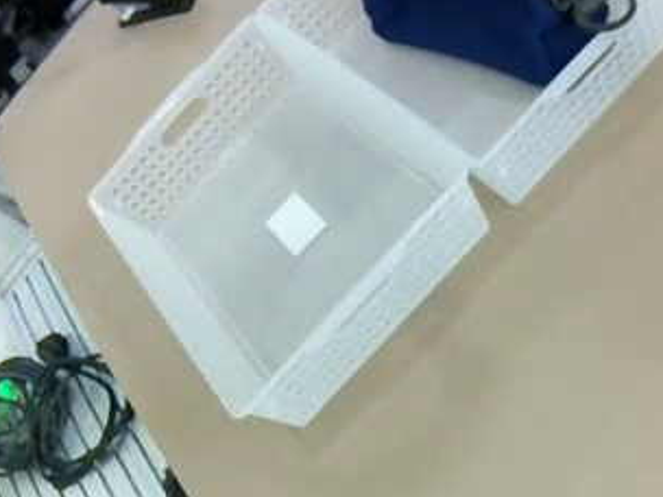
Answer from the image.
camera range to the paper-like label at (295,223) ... 24.8in
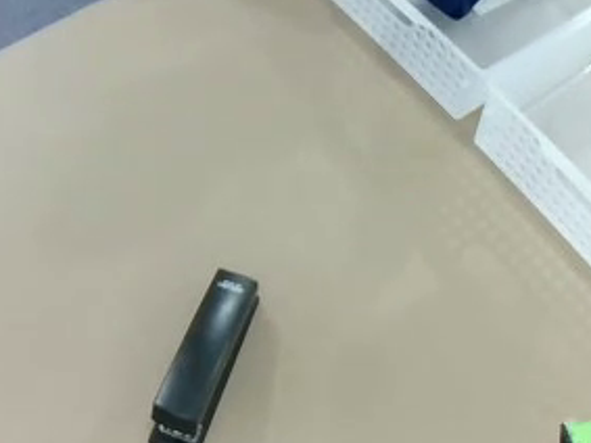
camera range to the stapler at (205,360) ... 17.3in
